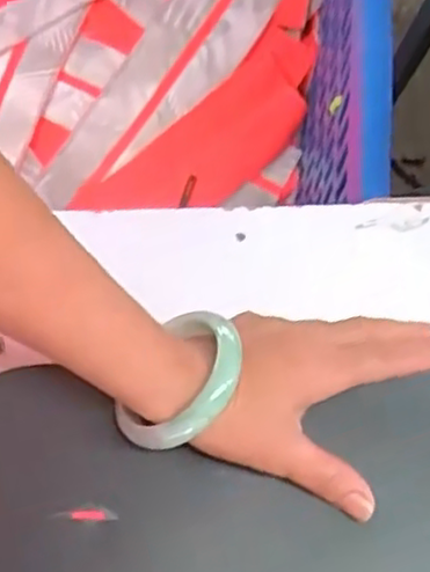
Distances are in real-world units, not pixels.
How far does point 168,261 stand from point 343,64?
19.41 inches

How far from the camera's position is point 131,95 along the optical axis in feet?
3.76

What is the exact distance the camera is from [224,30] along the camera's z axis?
115.9 centimetres

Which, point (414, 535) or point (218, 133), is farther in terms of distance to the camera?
point (218, 133)

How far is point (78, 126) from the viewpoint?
3.681ft

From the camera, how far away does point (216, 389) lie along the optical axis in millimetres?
377

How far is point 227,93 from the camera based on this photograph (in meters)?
1.18

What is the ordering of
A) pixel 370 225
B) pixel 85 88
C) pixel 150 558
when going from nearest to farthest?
pixel 150 558
pixel 370 225
pixel 85 88

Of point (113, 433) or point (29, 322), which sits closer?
point (29, 322)

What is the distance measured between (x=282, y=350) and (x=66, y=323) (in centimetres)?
11.8

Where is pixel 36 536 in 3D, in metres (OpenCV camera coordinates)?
(-0.090, 0.126, 0.393)

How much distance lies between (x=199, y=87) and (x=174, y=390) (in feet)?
2.61

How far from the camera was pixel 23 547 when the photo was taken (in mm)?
391

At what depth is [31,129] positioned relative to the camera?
3.667ft

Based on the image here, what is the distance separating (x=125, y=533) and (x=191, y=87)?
0.80 meters

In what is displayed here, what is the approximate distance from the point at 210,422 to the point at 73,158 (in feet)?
2.68

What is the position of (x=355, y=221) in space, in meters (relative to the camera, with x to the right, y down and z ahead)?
(0.092, -0.041, 0.550)

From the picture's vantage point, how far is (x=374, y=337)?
0.43m

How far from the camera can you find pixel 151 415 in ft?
1.21

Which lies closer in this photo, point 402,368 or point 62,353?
point 62,353

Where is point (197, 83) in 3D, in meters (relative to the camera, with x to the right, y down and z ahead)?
(-0.024, -0.263, 1.102)

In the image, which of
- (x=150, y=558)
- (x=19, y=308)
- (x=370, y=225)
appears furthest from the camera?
(x=370, y=225)

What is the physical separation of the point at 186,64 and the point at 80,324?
0.84 metres
